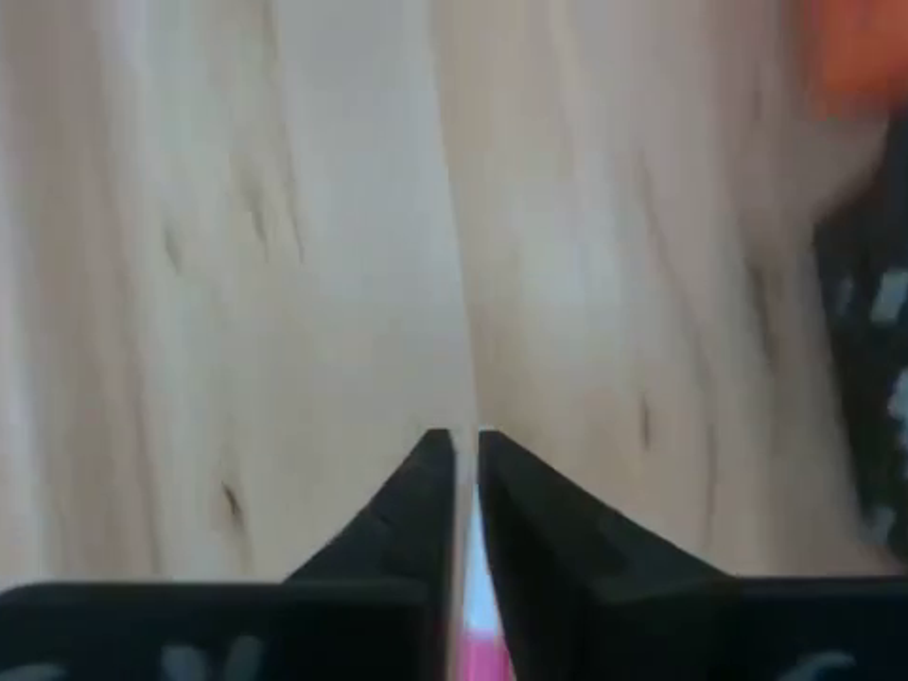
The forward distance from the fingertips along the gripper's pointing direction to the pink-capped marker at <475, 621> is 1.4 in.
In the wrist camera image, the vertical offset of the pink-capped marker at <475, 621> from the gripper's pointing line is 2.9 in down.
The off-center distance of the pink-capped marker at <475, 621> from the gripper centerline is 0.3 in to the right.
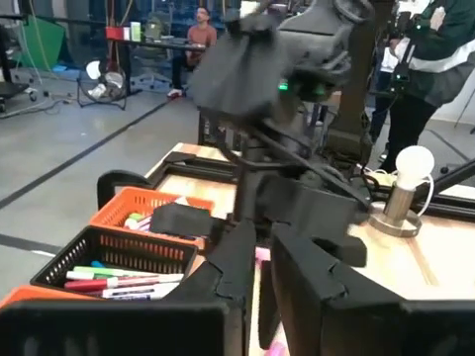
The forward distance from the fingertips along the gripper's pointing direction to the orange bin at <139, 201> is 15.2 in.
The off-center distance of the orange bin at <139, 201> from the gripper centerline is 6.6 in to the left.
